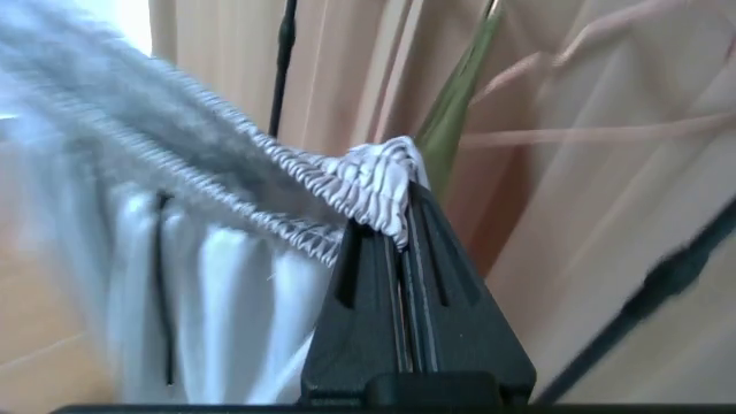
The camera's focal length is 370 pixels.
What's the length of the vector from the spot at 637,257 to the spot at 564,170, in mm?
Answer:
Approximately 178 mm.
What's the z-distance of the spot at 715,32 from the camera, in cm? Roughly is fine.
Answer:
It's roughly 45 cm from the lens.
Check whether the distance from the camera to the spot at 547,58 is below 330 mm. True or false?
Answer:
false
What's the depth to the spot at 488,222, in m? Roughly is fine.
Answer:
0.74 m or so.
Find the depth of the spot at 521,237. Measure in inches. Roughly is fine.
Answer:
28 in or so.
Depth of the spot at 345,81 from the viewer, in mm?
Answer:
The camera is 784 mm from the spot at 345,81.
